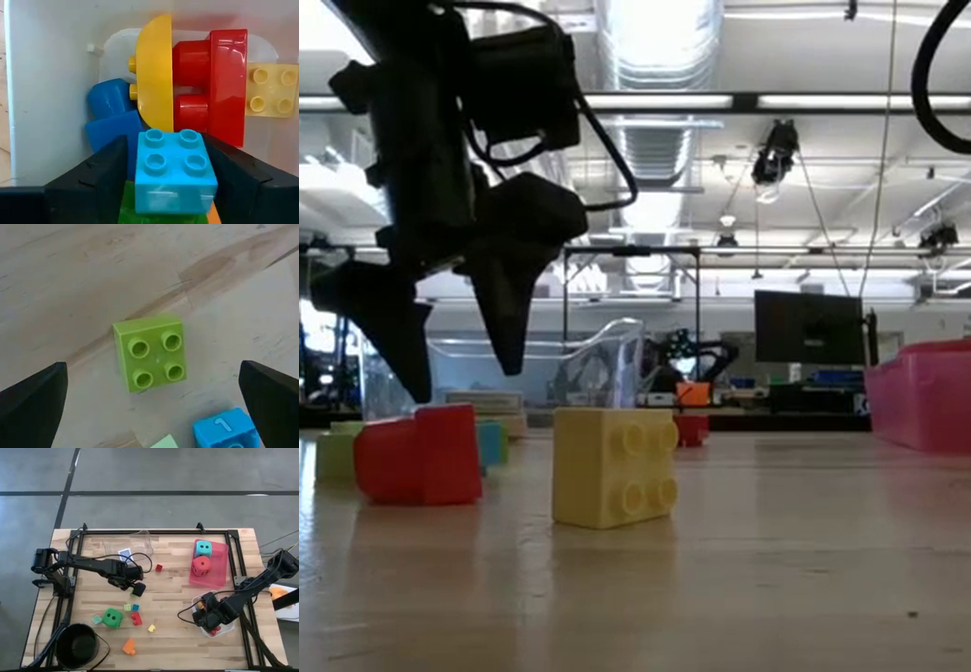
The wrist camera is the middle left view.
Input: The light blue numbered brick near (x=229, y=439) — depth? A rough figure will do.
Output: 0.16 m.
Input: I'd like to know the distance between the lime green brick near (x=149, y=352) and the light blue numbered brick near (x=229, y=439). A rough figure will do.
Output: 0.08 m.
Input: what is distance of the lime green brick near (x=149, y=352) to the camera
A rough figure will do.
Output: 0.13 m.
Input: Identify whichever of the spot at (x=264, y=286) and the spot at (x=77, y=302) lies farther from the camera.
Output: The spot at (x=264, y=286).
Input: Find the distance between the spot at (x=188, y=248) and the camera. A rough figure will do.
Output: 0.14 m.
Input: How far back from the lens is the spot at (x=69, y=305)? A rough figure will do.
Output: 0.13 m.
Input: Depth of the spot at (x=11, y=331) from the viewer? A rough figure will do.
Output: 0.13 m.
